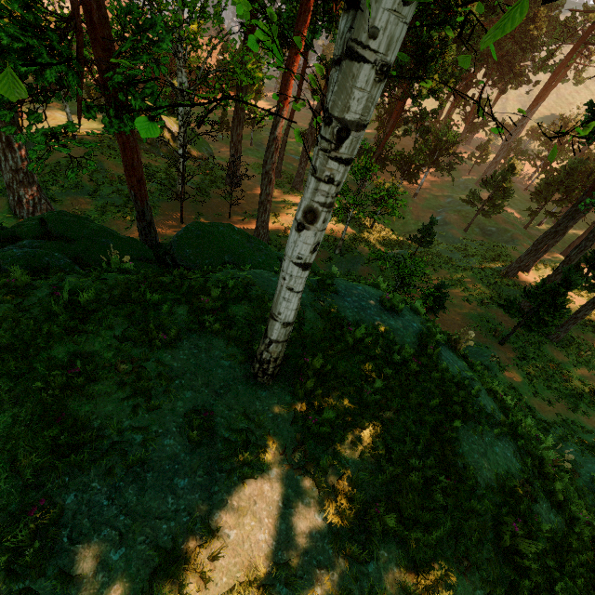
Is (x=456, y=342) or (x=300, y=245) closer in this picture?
(x=300, y=245)

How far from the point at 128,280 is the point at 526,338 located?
81.0ft

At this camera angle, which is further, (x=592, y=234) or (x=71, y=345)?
(x=592, y=234)

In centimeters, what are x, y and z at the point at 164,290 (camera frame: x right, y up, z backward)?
(-291, 15, -650)

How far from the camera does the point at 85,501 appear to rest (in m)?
3.67

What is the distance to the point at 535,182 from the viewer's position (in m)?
54.1

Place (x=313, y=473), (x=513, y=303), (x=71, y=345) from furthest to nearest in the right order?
(x=513, y=303)
(x=71, y=345)
(x=313, y=473)

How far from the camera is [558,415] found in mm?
16266

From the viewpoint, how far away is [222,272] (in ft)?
25.4

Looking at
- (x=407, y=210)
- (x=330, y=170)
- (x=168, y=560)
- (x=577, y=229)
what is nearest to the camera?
(x=330, y=170)

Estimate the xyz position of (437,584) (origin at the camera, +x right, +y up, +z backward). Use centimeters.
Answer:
(206, -422, -438)

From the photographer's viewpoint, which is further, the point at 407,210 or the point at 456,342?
the point at 407,210

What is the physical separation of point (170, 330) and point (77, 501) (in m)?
2.77

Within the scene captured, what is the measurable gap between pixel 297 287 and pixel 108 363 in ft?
11.4

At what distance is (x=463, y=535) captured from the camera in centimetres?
493

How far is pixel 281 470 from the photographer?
4.59 m

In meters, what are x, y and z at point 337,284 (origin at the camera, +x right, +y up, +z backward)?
(1.15, 0.36, -8.43)

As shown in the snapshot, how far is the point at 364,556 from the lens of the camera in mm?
4105

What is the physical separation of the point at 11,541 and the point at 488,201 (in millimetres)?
42195

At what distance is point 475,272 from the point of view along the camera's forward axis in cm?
2533

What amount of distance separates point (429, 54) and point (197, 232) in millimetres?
21396

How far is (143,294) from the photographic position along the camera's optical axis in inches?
242

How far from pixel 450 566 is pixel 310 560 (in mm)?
2324
